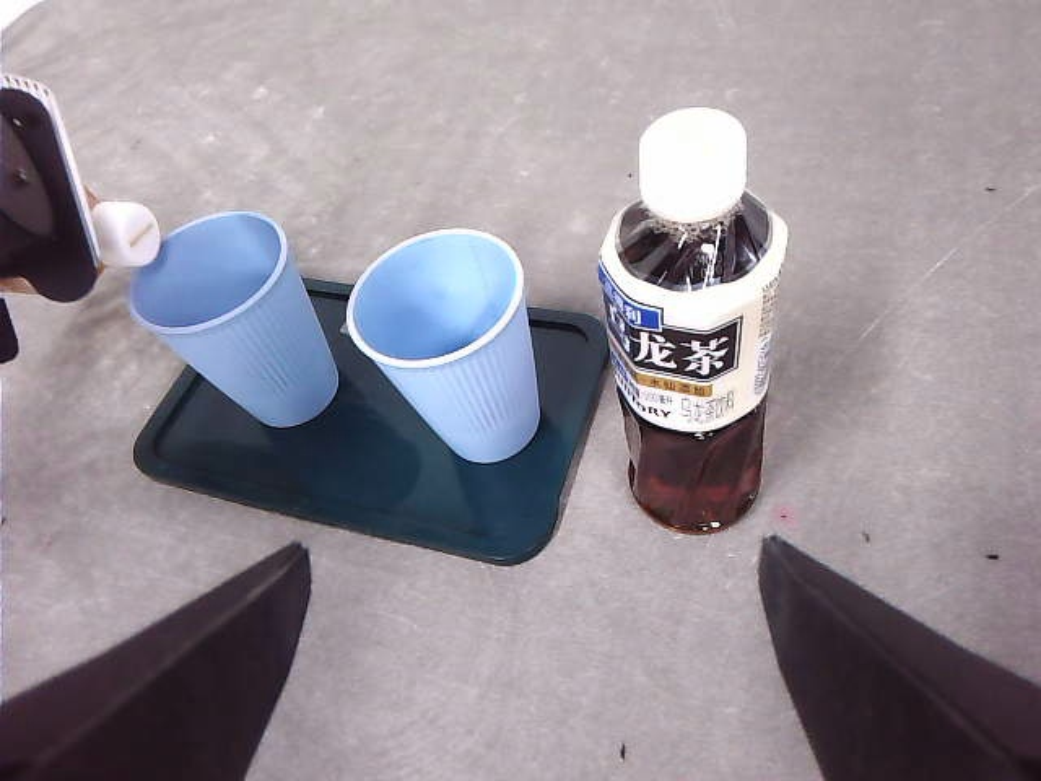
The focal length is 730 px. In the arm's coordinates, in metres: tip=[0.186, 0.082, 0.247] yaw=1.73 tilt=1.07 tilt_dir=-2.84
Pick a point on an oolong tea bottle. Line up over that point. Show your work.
Oolong tea bottle: at (695, 326)
Going straight down, the gripper lands: below the picture
Offset right in the picture ≈ 0.035 m
Offset up in the picture ≈ 0.107 m
Picture right, in the arm's axes = (cos(yaw), sin(yaw)) = (cos(1.73), sin(1.73)) = (-0.159, 0.987)
Picture up, in the arm's axes = (-sin(yaw), cos(yaw)) = (-0.987, -0.159)
Move = offset right × picture right + offset up × picture up = 0.035 × (-0.159, 0.987) + 0.107 × (-0.987, -0.159) = (-0.111, 0.018) m
Goal = tip + move = (0.186, 0.082) + (-0.111, 0.018) = (0.075, 0.100) m
Length of the move = √((-0.111)² + 0.018²) = 0.112 m
Lined up to begin with (within 0.02 m)? 0.112 ≥ 0.02, so no
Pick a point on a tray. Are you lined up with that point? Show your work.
Tray: at (350, 480)
Going straight down, the gripper lands: below the picture
Offset right in the picture ≈ -0.157 m
Offset up in the picture ≈ 0.163 m
Picture right, in the arm's axes = (cos(yaw), sin(yaw)) = (cos(1.73), sin(1.73)) = (-0.159, 0.987)
Picture up, in the arm's axes = (-sin(yaw), cos(yaw)) = (-0.987, -0.159)
Move = offset right × picture right + offset up × picture up = -0.157 × (-0.159, 0.987) + 0.163 × (-0.987, -0.159) = (-0.136, -0.181) m
Goal = tip + move = (0.186, 0.082) + (-0.136, -0.181) = (0.050, -0.099) m
Length of the move = √((-0.136)² + (-0.181)²) = 0.226 m
Lined up (within 0.02 m)? 0.226 ≥ 0.02, so no
